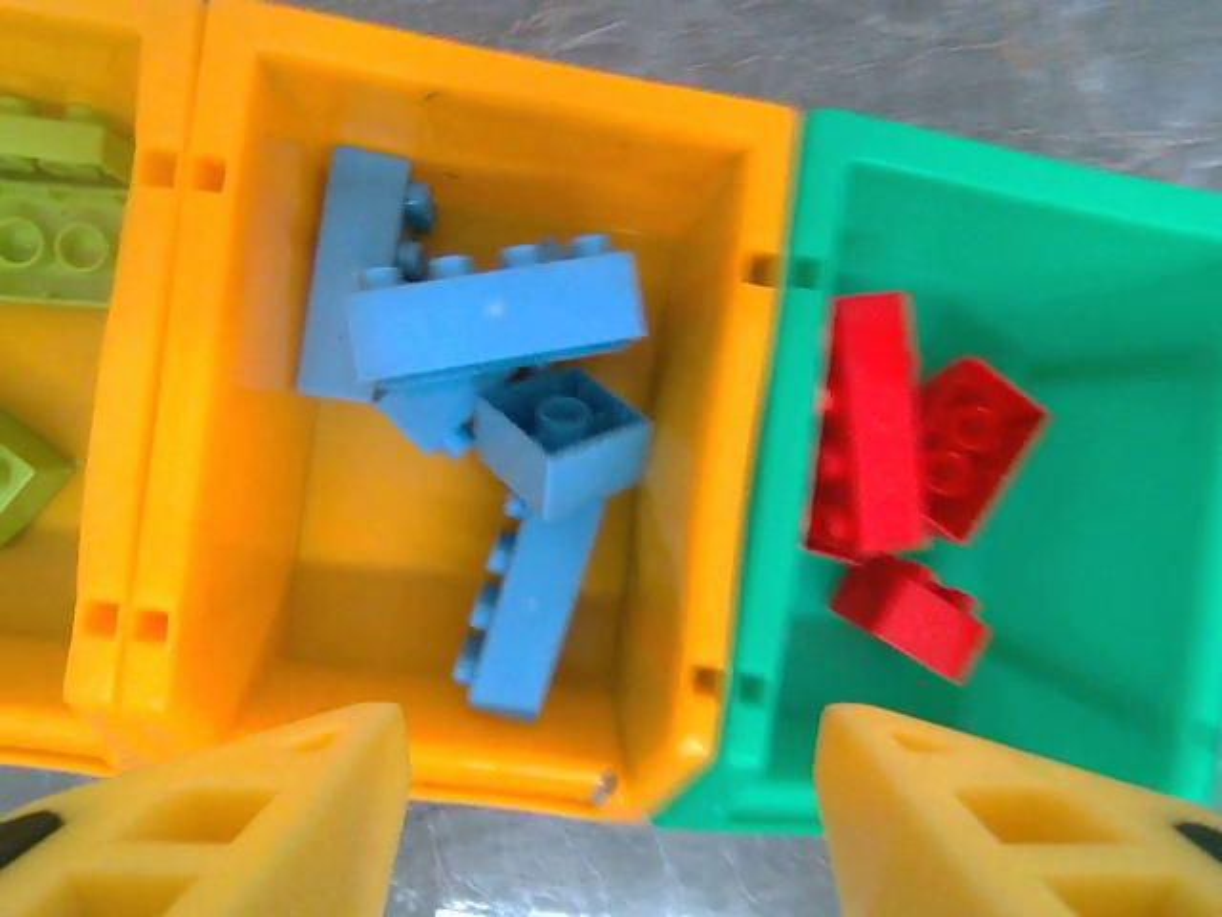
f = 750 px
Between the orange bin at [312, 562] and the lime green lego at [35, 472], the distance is 7.4 cm.
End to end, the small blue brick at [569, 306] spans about 6.3 cm.
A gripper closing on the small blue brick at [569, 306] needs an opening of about 2.1 cm.
